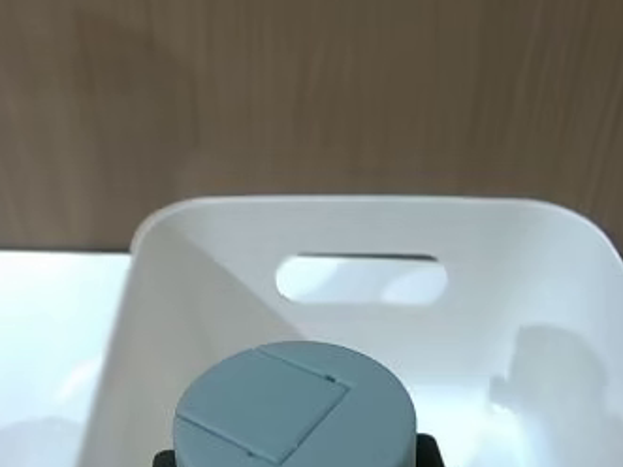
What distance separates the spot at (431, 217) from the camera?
around 0.327 m
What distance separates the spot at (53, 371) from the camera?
around 0.398 m
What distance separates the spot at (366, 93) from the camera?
around 0.407 m
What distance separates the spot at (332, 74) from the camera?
around 0.400 m
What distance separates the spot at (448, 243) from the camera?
around 0.334 m
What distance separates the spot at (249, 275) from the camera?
around 0.339 m
